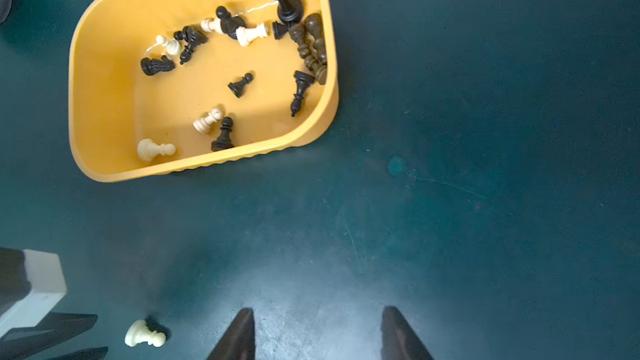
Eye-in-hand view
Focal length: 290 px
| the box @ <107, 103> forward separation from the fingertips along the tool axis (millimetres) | 216 |
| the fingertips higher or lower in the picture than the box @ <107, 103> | lower |
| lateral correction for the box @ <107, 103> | left |
